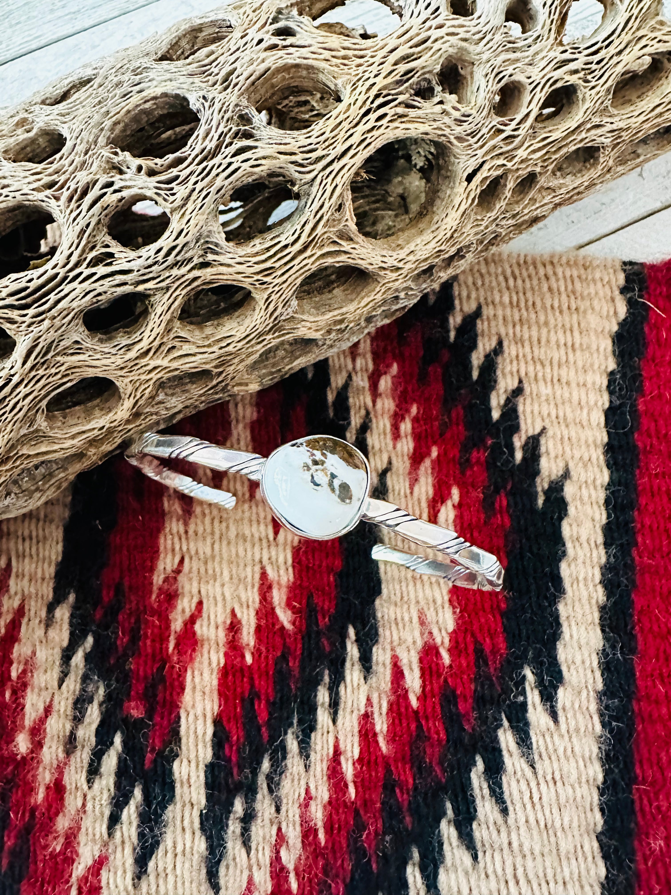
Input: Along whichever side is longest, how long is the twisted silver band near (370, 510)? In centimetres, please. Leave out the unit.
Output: 6.4
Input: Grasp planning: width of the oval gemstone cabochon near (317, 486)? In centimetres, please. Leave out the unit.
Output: 1.7
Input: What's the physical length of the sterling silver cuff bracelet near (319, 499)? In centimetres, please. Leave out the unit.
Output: 6.2
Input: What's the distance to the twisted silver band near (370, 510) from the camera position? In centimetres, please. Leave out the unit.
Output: 18.2
